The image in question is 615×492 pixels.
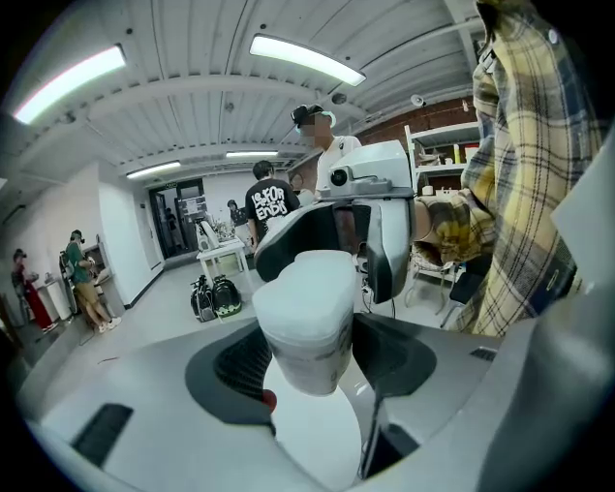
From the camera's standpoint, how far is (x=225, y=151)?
2.732 m

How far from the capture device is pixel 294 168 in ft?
14.463

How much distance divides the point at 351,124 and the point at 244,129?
2.152m

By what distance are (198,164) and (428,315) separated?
5.176 metres

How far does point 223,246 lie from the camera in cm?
184.8

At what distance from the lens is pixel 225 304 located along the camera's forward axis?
1.502 meters

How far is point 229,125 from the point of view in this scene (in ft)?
6.757

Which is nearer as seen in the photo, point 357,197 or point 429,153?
point 357,197

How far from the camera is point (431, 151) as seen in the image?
149.9cm

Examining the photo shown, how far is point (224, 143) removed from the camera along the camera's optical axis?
266.9 cm

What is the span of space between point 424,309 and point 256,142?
4407mm

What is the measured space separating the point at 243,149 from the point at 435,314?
4.438 metres

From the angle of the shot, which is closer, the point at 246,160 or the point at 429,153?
the point at 429,153

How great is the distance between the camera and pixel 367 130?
2.294m

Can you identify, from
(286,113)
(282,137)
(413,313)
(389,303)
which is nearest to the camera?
(413,313)

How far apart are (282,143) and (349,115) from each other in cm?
186.7

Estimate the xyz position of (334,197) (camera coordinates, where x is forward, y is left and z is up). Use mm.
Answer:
(139, -27, 48)

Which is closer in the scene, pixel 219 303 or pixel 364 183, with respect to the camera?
pixel 364 183

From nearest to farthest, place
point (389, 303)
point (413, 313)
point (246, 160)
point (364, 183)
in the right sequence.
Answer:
1. point (364, 183)
2. point (413, 313)
3. point (389, 303)
4. point (246, 160)

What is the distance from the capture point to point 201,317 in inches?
54.97

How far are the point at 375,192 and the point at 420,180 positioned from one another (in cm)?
229.3

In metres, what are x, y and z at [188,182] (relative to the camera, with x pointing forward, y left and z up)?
(3.640, 3.724, 1.975)

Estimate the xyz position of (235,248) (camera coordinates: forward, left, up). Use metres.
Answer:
(1.720, 0.891, -0.031)
